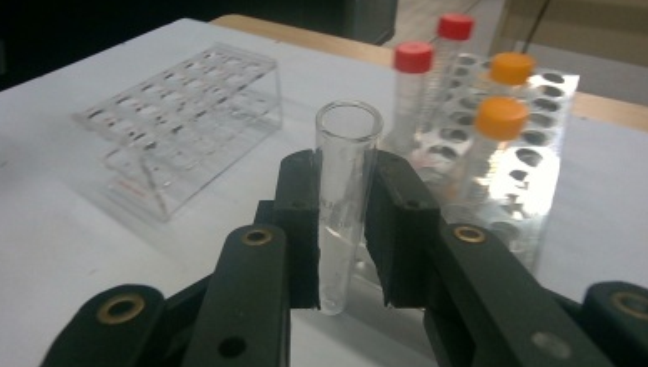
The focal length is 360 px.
### Tell me the distance between the camera and pixel column 214, row 114. Report lengths in mm. A rough figure will do. Leave out the unit.
303

### Compare the depth of pixel column 541, row 254 and pixel column 207, row 199; which is closer to the camera?
pixel column 541, row 254

### Work out how far pixel column 22, row 249 is from the camera's viewpoint. Report lengths in mm. A rough figure will do. Leave out the unit.
263

### Where along the depth axis is pixel column 597, row 231, counting from the camera? Report lengths in mm. A rough figure will do. Leave out the unit.
277

